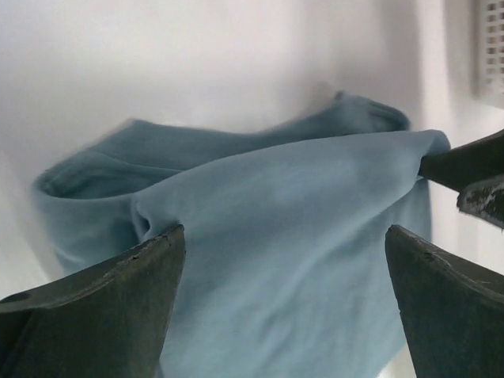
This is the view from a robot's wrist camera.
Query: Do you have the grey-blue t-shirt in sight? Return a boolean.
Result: True
